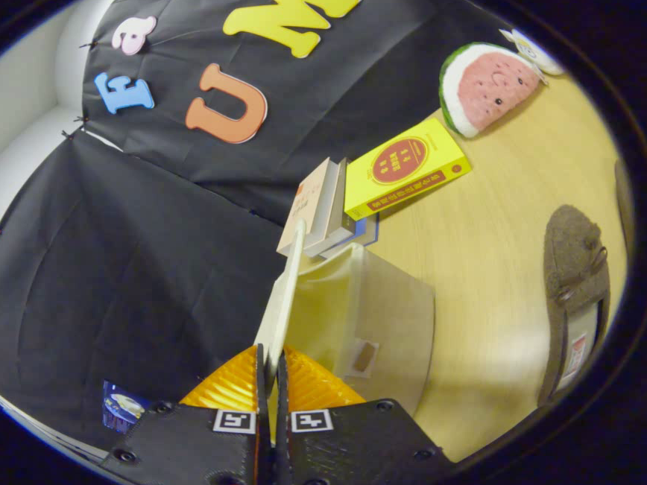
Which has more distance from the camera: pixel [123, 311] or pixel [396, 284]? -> Pixel [123, 311]
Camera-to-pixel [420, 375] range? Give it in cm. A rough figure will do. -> 23 centimetres
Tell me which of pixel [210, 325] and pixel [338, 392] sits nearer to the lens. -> Pixel [338, 392]
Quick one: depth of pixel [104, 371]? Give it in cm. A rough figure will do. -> 55 centimetres
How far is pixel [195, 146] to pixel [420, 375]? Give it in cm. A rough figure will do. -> 114 centimetres
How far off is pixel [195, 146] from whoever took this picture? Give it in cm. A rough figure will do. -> 86 centimetres
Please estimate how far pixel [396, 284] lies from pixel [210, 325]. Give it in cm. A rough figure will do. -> 100 centimetres
